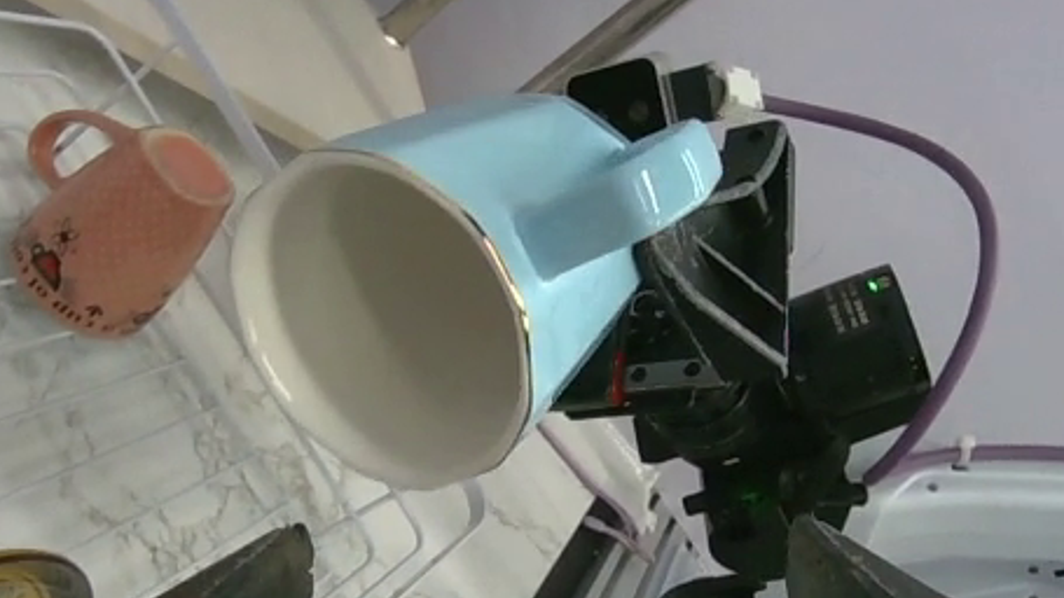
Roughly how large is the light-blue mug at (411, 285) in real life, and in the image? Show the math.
Real size ~ 10.8 cm
Opposite edges: (304, 425), (559, 96)
Size in the image = sqrt((559 - 304)**2 + (425 - 96)**2) = 416 px
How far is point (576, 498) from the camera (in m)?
0.77
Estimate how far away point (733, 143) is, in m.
0.33
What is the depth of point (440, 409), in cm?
22.3
